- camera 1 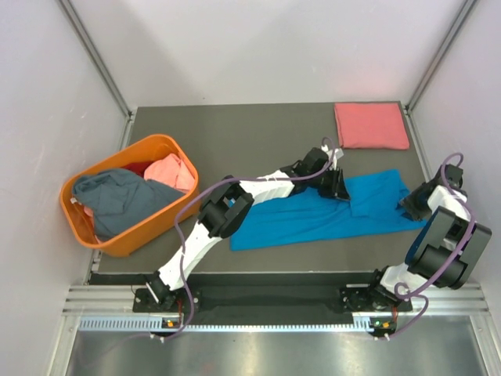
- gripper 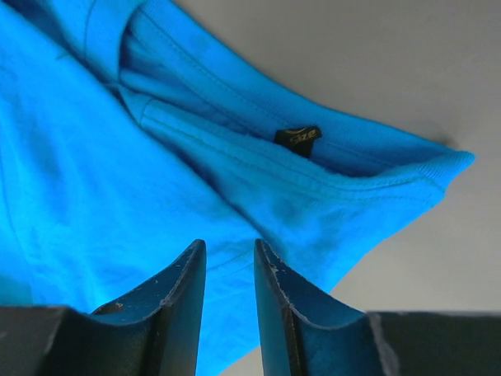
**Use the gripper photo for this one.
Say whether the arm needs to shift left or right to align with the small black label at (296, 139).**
right

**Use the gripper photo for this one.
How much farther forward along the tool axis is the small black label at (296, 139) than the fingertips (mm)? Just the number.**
27

